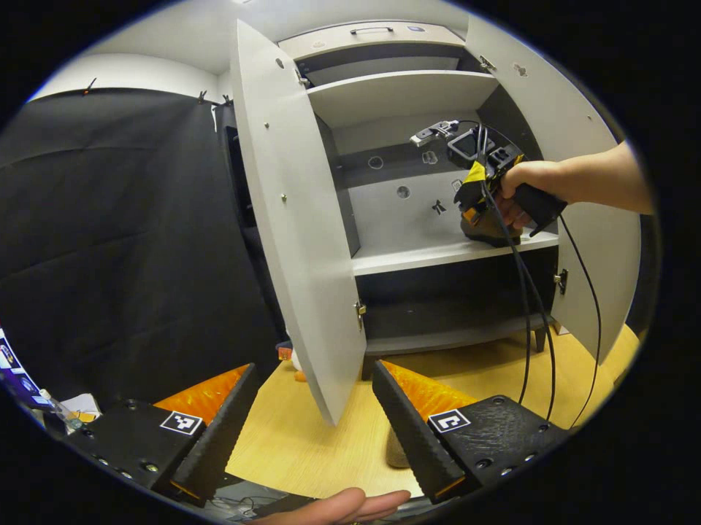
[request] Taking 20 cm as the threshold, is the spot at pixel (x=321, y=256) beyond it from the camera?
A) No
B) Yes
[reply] B) Yes
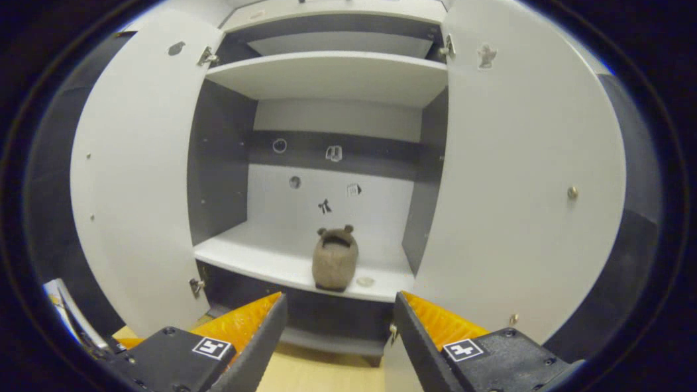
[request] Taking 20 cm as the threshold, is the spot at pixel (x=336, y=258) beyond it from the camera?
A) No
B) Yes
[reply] B) Yes
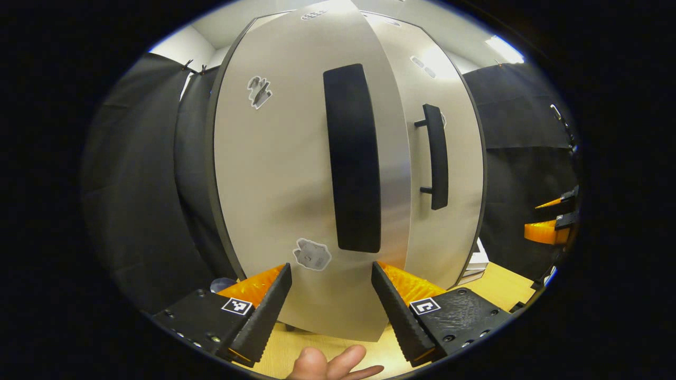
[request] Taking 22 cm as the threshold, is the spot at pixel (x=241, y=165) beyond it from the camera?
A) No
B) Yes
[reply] A) No
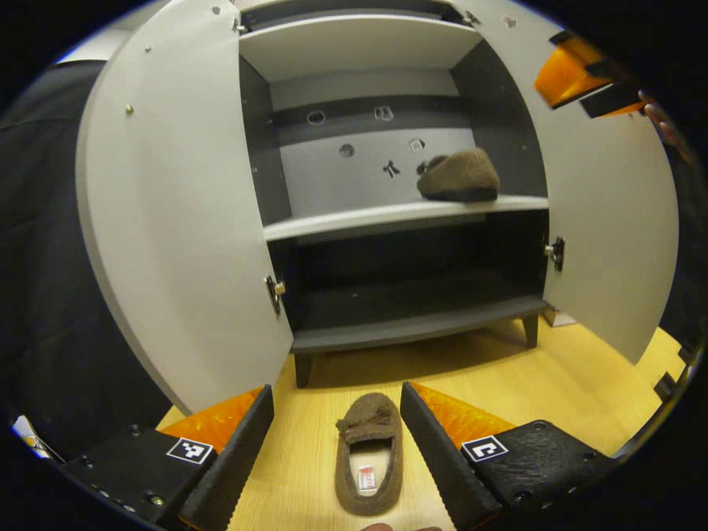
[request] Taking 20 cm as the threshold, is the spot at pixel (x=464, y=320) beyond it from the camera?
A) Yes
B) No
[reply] A) Yes
